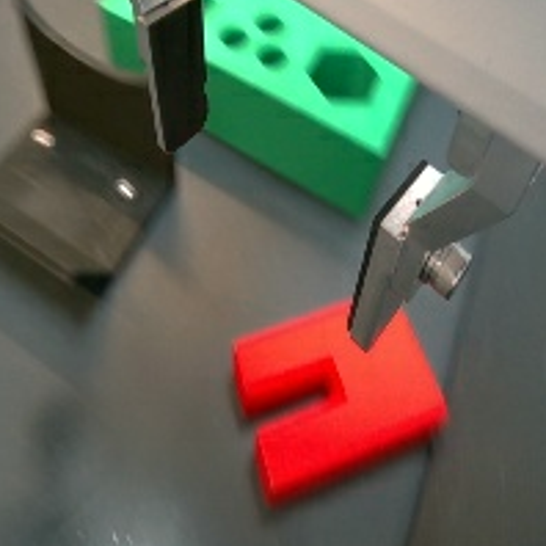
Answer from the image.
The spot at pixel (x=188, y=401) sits 24.1 centimetres from the camera.
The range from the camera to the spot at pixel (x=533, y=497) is 19.0 centimetres.
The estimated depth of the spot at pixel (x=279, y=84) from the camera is 30.0 centimetres.
